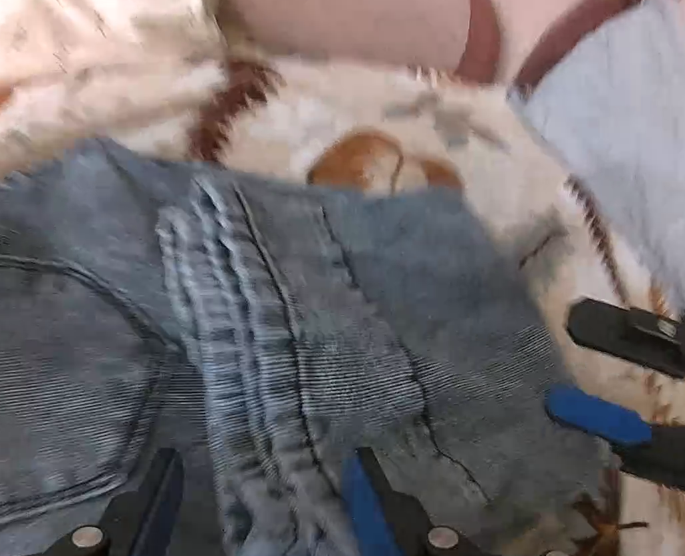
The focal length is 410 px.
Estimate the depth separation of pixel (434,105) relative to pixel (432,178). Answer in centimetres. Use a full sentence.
Depth-wise, pixel (434,105) exceeds pixel (432,178) by 10.9 cm.
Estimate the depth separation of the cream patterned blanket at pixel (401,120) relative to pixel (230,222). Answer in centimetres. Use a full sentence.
Depth-wise, the cream patterned blanket at pixel (401,120) exceeds pixel (230,222) by 18.2 cm.
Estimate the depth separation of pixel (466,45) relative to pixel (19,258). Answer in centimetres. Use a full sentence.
Depth-wise, pixel (466,45) exceeds pixel (19,258) by 35.8 cm.
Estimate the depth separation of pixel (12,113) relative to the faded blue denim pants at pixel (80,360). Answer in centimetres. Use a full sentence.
Depth-wise, pixel (12,113) exceeds the faded blue denim pants at pixel (80,360) by 9.6 cm.
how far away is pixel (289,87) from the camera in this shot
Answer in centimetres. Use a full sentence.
The camera sees pixel (289,87) at a depth of 29.9 cm.
